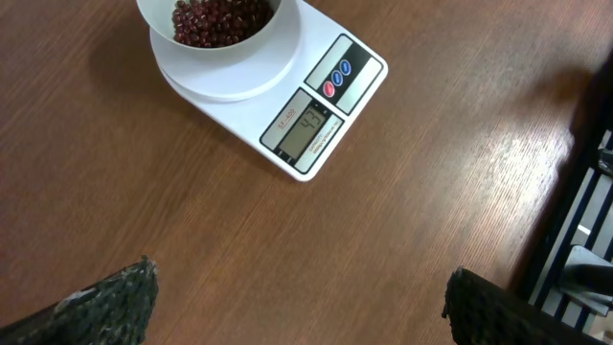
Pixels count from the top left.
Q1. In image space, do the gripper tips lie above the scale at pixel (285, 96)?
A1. no

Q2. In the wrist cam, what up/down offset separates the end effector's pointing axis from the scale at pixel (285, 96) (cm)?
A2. 0.7 cm up

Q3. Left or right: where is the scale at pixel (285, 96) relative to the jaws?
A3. left

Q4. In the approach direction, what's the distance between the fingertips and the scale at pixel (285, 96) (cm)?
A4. 23.0 cm

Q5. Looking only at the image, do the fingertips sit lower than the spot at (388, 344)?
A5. no

